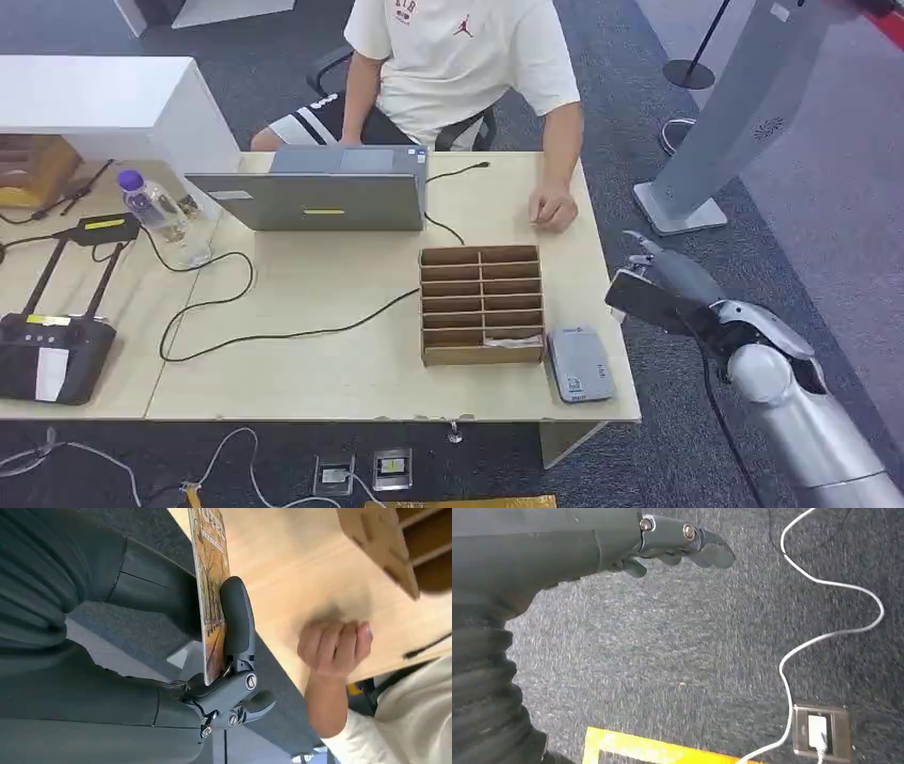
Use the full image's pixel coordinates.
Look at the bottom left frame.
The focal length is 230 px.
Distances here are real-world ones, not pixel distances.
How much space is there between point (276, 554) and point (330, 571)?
8.2 cm

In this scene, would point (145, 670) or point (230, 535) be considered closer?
point (230, 535)

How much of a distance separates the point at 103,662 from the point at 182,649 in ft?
1.832

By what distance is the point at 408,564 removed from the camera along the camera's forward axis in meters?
0.150

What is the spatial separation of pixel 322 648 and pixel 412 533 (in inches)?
7.21

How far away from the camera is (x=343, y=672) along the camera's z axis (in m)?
0.329

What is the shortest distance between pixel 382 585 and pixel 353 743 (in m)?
0.356

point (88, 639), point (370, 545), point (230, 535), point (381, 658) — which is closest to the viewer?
point (370, 545)

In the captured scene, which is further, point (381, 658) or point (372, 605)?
point (381, 658)

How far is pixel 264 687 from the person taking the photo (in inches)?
77.55

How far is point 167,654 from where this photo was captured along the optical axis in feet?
5.137

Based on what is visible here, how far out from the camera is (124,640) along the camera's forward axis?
1.438m

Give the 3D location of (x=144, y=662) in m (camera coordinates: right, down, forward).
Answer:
(-0.574, 0.177, 1.620)

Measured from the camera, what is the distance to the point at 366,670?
0.481 meters

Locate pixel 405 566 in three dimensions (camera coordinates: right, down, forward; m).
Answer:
(0.120, -0.048, 0.153)

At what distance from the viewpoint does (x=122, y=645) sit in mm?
1475

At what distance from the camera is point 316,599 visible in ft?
1.107
